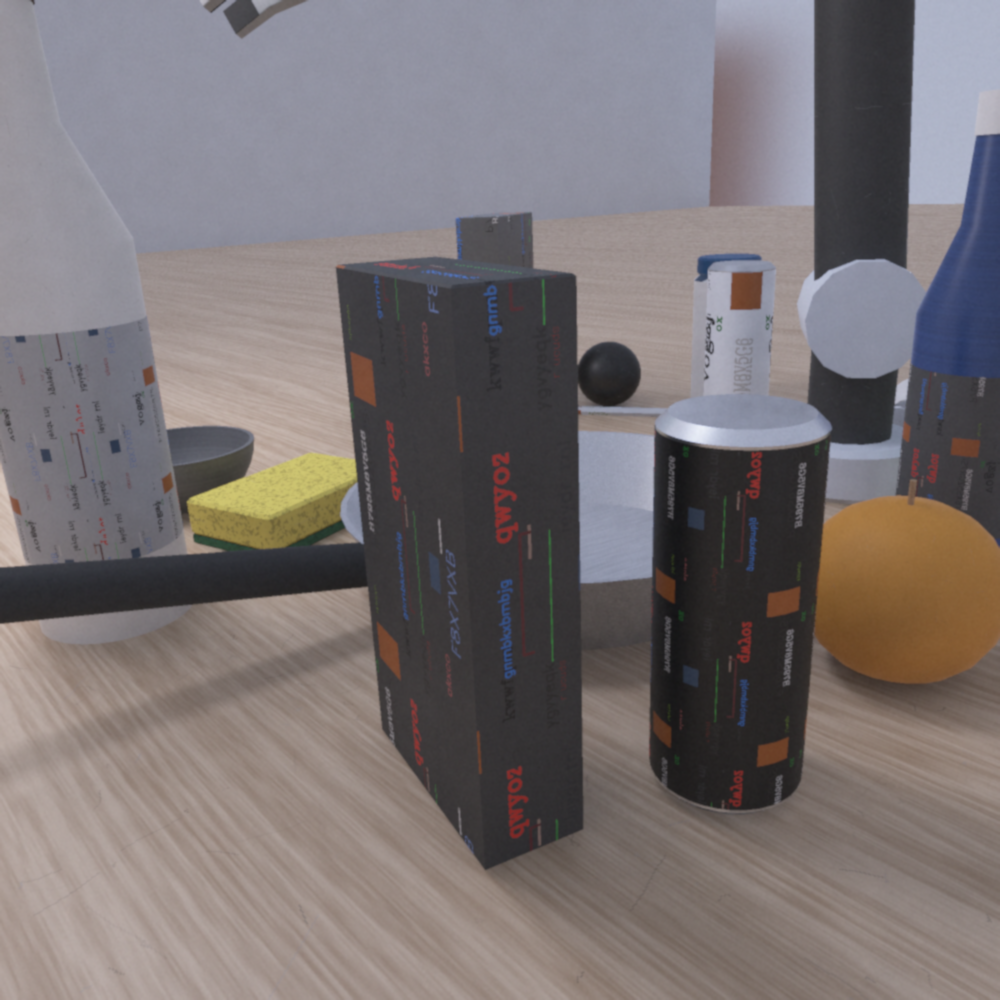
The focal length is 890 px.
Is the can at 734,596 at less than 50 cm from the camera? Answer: Yep
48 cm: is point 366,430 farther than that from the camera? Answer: Nope
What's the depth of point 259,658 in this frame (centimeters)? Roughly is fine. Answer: ~42 cm
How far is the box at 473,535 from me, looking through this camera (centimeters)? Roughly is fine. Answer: ~24 cm
